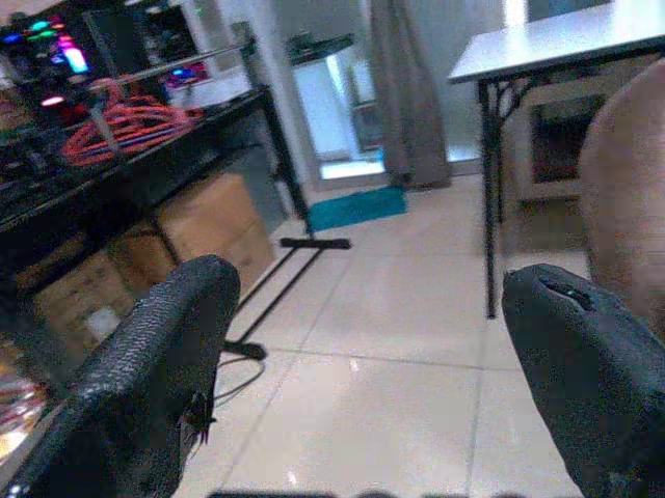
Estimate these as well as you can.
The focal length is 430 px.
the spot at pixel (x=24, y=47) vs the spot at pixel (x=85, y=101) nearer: the spot at pixel (x=85, y=101)
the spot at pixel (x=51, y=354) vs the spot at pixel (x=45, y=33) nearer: the spot at pixel (x=51, y=354)
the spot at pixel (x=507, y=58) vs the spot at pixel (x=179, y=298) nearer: the spot at pixel (x=179, y=298)
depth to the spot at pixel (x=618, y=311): 7.3 cm
